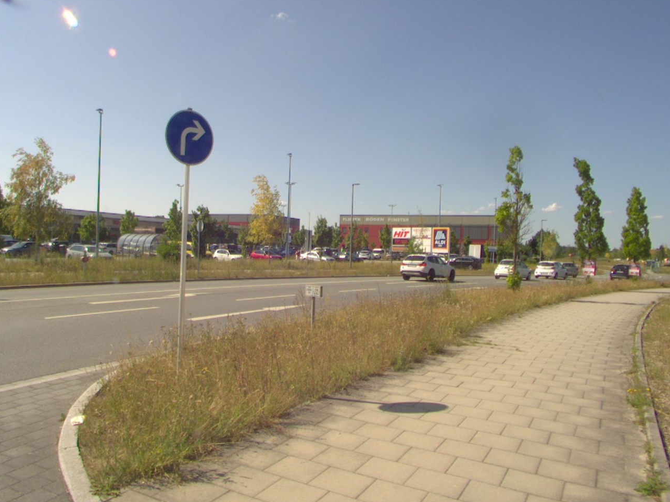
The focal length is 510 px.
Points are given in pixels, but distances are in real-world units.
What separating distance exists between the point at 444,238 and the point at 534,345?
2025 inches

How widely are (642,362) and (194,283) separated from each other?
16.8m

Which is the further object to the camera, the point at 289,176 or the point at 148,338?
the point at 289,176

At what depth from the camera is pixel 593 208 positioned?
1198 inches

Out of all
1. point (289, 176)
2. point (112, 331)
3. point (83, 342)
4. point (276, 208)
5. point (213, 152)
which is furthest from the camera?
point (289, 176)

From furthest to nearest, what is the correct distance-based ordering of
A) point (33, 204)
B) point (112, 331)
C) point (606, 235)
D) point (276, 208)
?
point (276, 208) > point (606, 235) > point (33, 204) > point (112, 331)

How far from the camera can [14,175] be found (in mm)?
22951

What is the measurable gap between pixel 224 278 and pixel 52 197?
9.48m

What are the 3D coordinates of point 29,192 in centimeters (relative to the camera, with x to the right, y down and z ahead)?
(-1505, -279, 2359)

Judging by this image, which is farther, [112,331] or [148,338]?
[112,331]

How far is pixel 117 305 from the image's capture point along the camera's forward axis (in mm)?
12284

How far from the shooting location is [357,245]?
57.2 metres

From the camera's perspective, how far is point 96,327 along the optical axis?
9.08 meters

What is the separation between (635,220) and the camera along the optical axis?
38973mm

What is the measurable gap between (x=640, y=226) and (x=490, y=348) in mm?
35526

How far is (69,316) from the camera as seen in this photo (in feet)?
33.1

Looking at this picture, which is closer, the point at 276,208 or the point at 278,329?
the point at 278,329

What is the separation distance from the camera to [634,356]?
8596 millimetres

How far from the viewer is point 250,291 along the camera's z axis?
18.4 m

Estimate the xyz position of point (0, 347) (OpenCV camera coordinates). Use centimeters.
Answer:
(-494, 138, 702)

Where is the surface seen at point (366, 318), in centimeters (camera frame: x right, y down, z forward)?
(54, 120, 956)

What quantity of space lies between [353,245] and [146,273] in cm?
3628

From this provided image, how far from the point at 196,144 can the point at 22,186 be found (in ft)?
74.2
